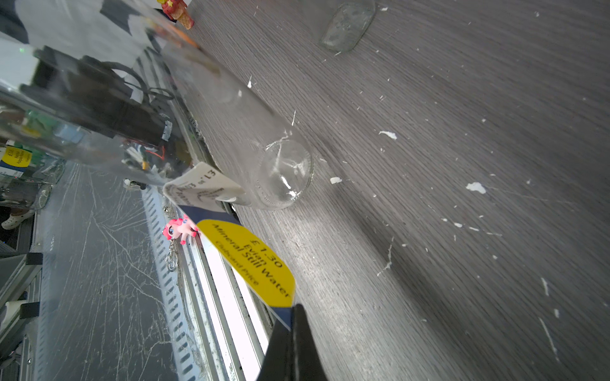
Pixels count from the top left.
Question: Camera distance of point (353, 195)? No need to be exact.
Answer: Approx. 0.19 m

Question: What's the range from the camera to point (64, 250)? No need to be exact.
Answer: Approx. 0.46 m

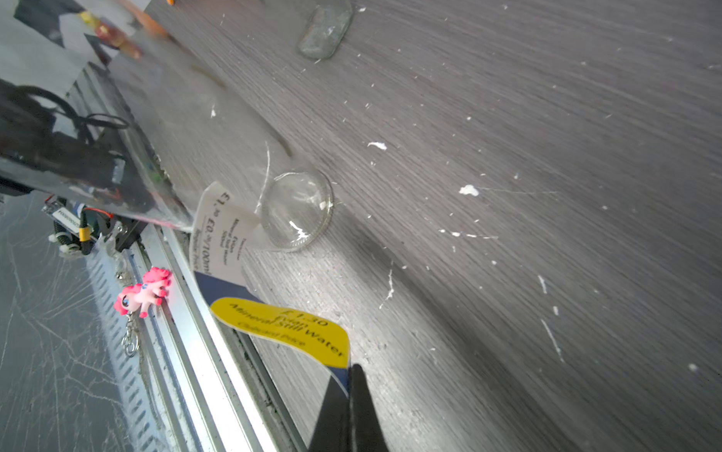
Question: Camera distance of point (530, 236)? No need to be exact.
Answer: Approx. 0.15 m

Question: What's the range from the camera to point (461, 442)? No need to be exact.
Answer: Approx. 0.14 m

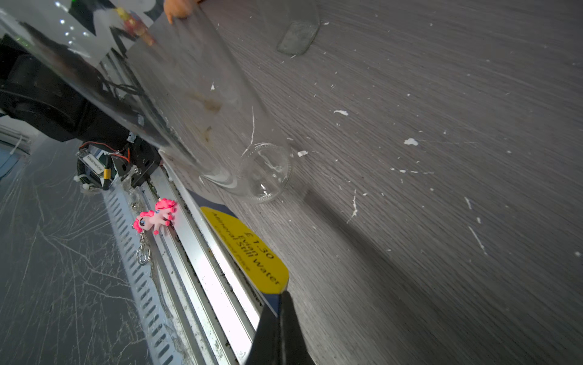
Question: Camera distance of point (219, 241)? No need to be exact.
Answer: Approx. 0.24 m

Question: What's the range from the camera to point (305, 196)? No need to be exact.
Answer: Approx. 0.21 m

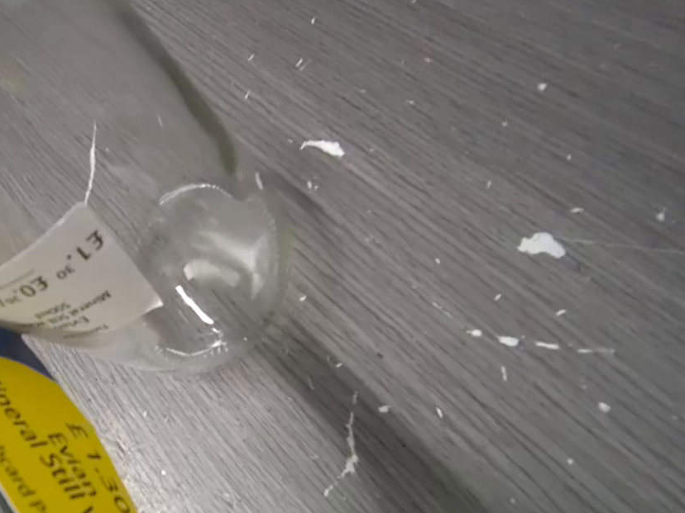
Question: Camera distance of point (265, 486)? No need to be exact.
Answer: Approx. 0.18 m

Question: What's the range from the camera to point (647, 475)? No need to be exact.
Answer: Approx. 0.17 m

